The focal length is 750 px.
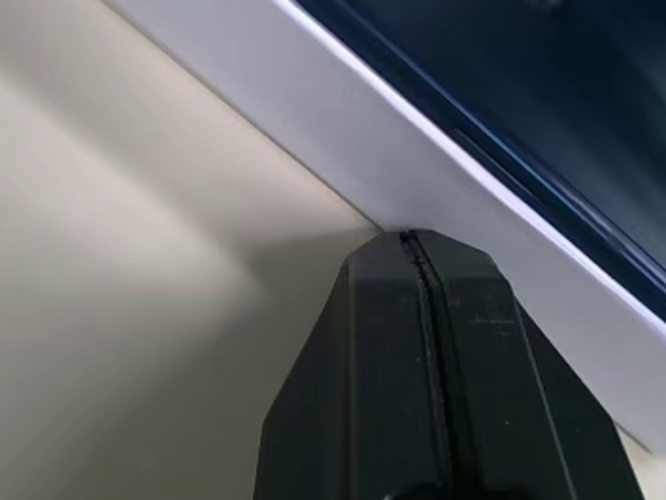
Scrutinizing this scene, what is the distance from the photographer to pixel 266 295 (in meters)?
0.093

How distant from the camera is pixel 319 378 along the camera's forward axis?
6.8 cm

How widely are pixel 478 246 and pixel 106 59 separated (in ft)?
0.176

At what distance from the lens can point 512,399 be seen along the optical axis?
6.4 centimetres

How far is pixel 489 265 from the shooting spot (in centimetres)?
8.2

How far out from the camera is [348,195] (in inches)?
4.02

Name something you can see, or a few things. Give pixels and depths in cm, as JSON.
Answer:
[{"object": "shallow white box", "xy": [208, 46], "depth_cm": 9.3}]

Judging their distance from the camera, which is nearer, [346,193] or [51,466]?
[51,466]

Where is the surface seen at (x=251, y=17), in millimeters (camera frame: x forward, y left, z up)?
(86, 10, 27)

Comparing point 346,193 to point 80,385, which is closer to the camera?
point 80,385

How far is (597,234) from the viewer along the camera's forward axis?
0.101m

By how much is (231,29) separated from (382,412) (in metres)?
0.051

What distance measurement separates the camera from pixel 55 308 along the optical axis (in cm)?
8.1

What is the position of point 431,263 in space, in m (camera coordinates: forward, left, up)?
(0.083, -0.011, -0.001)

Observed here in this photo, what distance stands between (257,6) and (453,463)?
0.179 feet

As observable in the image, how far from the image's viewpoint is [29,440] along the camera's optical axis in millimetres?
76

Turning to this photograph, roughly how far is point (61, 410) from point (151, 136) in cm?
3.5
